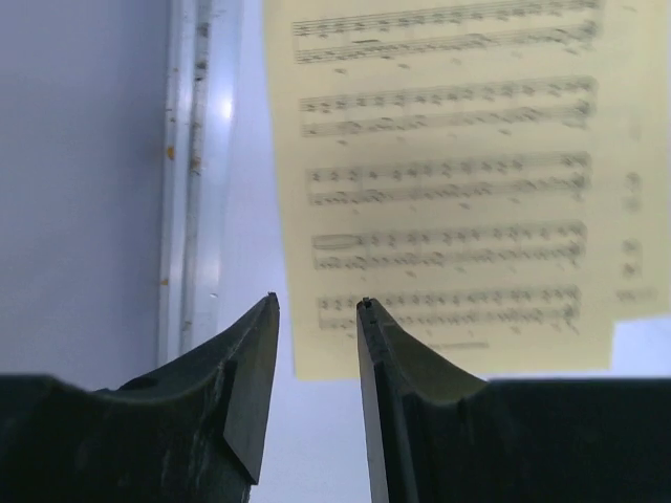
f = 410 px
Say whether pixel (x=369, y=29) is located less than 9.9 cm from the camera that shot this.
A: No
B: Yes

A

Camera distance of pixel (x=320, y=325)?
A: 44.2 cm
B: 27.5 cm

B

Kindly provide the distance between pixel (x=126, y=153) and pixel (x=375, y=136).
A: 8.6 cm
B: 14.8 cm
C: 5.0 cm

B

Pixel (x=320, y=325) is how far from pixel (x=369, y=29)?
A: 34.1 cm
B: 18.2 cm

B

